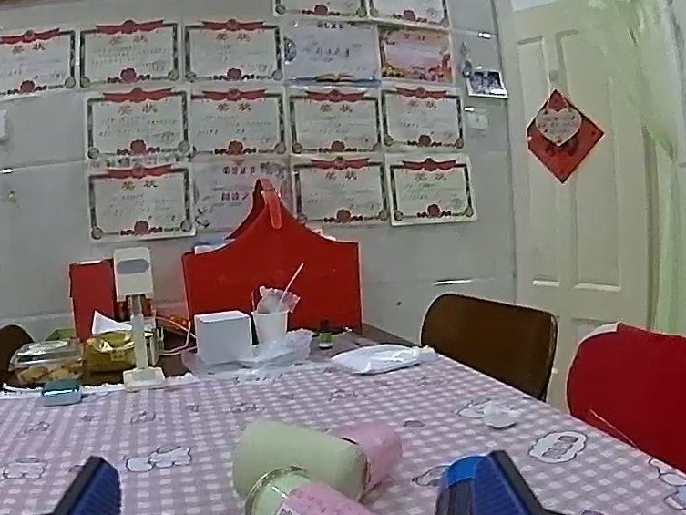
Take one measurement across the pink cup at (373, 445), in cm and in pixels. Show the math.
Actual size ≈ 5.6 cm
Edges: (364, 424), (388, 477)
Size in the image = √((388 − 364)² + (477 − 424)²) = 58 px
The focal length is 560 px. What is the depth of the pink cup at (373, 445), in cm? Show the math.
Depth = focal length × actual size ÷ size in the image = 560 × 5.6 ÷ 58 = 54.1 cm
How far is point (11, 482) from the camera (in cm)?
54.3
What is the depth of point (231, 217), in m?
1.43
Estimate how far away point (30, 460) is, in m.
0.60
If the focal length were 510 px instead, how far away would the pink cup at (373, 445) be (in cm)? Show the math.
Depth = focal length × actual size ÷ size in the image = 510 × 5.6 ÷ 58 = 49.2 cm
